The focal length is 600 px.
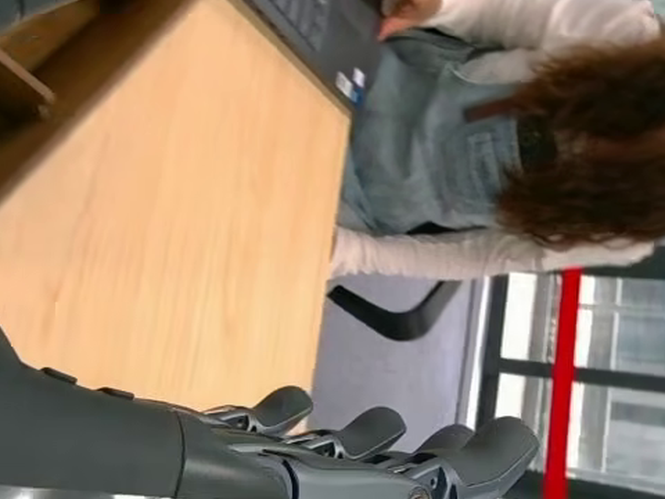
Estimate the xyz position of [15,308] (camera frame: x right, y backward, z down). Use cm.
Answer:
(-18.1, -35.3, 3.4)

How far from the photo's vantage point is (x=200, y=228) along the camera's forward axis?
1.565 ft

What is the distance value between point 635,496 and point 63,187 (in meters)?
2.52

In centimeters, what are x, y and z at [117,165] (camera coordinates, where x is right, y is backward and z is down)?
(-14.2, -41.3, -5.5)

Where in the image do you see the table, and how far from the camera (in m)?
(148,223), 0.434 m

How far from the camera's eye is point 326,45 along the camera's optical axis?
60.6 cm

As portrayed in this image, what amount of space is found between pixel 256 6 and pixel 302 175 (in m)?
0.16

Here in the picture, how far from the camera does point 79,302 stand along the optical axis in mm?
387

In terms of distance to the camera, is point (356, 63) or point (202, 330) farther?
point (356, 63)

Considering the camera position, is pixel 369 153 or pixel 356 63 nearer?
pixel 356 63

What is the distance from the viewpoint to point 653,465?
7.481 ft

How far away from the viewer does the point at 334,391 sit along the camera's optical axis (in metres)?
2.15

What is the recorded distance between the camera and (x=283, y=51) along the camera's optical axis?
1.839 feet

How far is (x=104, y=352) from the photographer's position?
1.317ft

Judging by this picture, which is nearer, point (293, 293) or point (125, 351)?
point (125, 351)

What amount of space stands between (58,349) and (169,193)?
137mm

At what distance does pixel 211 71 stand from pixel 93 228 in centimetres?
16.6

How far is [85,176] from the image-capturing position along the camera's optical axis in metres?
0.39
